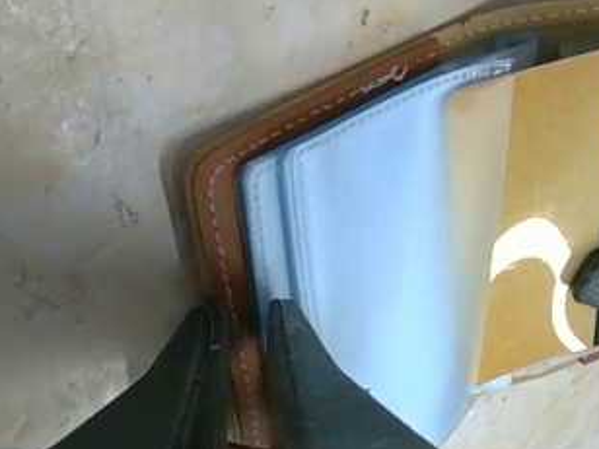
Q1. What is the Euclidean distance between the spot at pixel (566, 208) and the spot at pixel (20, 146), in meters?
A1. 0.118 m

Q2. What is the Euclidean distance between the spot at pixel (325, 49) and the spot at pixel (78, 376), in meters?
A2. 0.070 m

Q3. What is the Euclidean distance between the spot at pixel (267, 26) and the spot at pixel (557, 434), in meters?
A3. 0.187 m

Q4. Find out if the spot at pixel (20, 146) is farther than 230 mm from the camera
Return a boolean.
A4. False

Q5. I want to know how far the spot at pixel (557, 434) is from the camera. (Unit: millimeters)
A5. 269 mm

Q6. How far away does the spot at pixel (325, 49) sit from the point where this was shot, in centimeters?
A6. 14.5 cm

